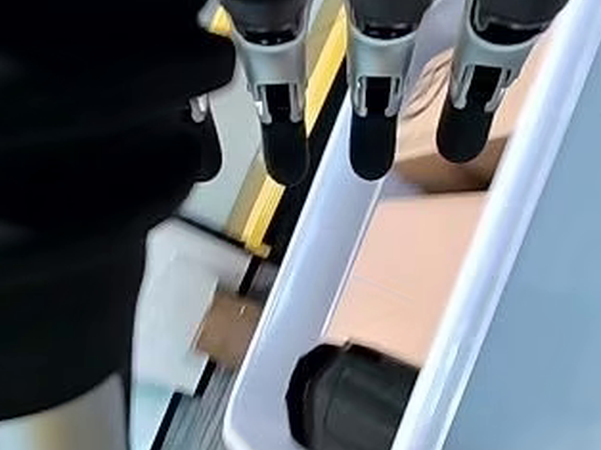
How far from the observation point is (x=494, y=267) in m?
0.290

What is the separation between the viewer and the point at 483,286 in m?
0.289

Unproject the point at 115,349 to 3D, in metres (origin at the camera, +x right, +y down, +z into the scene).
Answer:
(-0.020, 0.014, 0.067)

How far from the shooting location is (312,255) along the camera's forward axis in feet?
1.944

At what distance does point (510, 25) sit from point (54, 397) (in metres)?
0.101

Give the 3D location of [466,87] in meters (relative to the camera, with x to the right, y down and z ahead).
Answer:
(0.040, -0.033, 0.146)

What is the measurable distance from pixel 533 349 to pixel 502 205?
89 millimetres

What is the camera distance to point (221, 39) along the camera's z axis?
63 mm

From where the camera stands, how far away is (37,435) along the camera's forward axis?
0.065m

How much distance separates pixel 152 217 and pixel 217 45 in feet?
0.060

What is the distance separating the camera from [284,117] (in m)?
0.165

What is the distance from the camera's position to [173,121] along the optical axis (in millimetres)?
62

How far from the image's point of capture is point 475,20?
4.80 inches

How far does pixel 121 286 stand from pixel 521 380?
0.305m

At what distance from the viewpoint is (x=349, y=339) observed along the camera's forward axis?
21.35 inches

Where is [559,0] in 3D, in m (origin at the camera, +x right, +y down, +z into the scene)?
(0.044, -0.038, 0.104)
